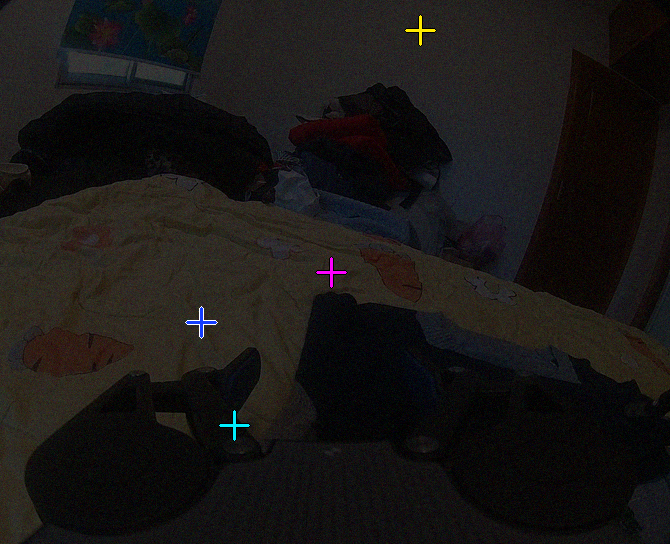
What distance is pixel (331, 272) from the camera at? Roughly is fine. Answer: 37 centimetres.
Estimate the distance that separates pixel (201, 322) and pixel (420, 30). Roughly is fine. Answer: 260 centimetres.
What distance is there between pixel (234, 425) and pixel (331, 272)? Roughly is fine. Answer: 31 centimetres.
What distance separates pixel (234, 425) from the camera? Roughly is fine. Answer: 7 centimetres.
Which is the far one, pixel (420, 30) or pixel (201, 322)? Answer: Pixel (420, 30).
